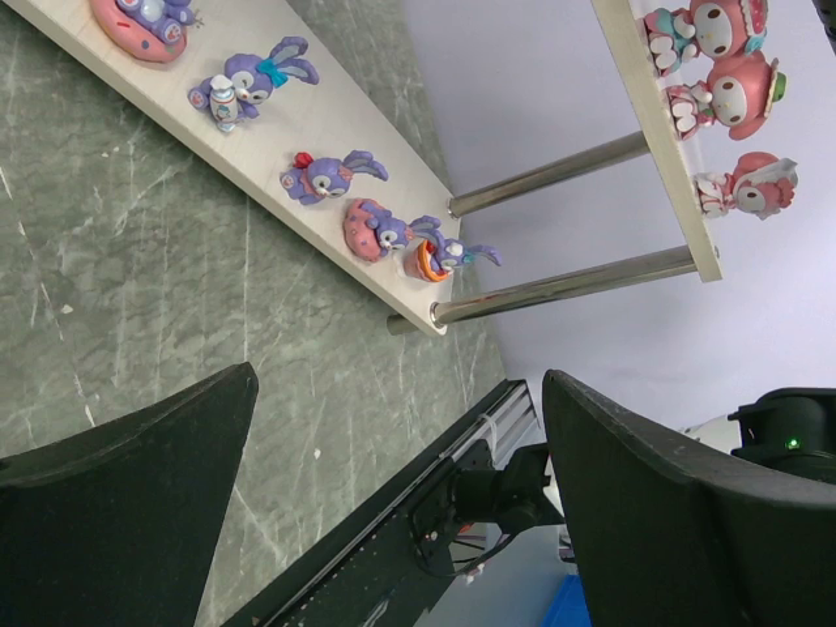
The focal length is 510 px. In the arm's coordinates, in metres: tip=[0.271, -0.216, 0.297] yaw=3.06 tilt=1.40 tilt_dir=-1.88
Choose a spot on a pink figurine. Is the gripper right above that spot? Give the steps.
Pink figurine: pixel (762, 183)
Spot straight below the gripper: (29, 450)
Gap right in the image ≈ 0.260 m
Gap up in the image ≈ 0.186 m
Image right, in the arm's axes = (cos(yaw), sin(yaw)) = (cos(3.06), sin(3.06)) = (-0.997, 0.082)
Image up, in the arm's axes = (-sin(yaw), cos(yaw)) = (-0.082, -0.997)
Move = gap right × image right + gap up × image up = 0.260 × (-0.997, 0.082) + 0.186 × (-0.082, -0.997) = (-0.274, -0.164) m
Goal = tip + move = (0.271, -0.216) + (-0.274, -0.164) = (-0.003, -0.380) m
Length of the move = √((-0.274)² + (-0.164)²) = 0.319 m
Lined up (within 0.02 m)? 0.319 ≥ 0.02, so no
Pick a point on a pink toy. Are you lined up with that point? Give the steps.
Pink toy: pixel (132, 38)
Spot straight below the gripper: (29, 450)
Gap right in the image ≈ -0.041 m (measured in the arm's xy plane; from this camera angle, the point appears right of the landing spot)
Gap up in the image ≈ 0.244 m
Image right, in the arm's axes = (cos(yaw), sin(yaw)) = (cos(3.06), sin(3.06)) = (-0.997, 0.082)
Image up, in the arm's axes = (-sin(yaw), cos(yaw)) = (-0.082, -0.997)
Move = gap right × image right + gap up × image up = -0.041 × (-0.997, 0.082) + 0.244 × (-0.082, -0.997) = (0.021, -0.247) m
Goal = tip + move = (0.271, -0.216) + (0.021, -0.247) = (0.292, -0.463) m
Length of the move = √(0.021² + (-0.247)²) = 0.248 m
Lined up (within 0.02 m)? 0.248 ≥ 0.02, so no
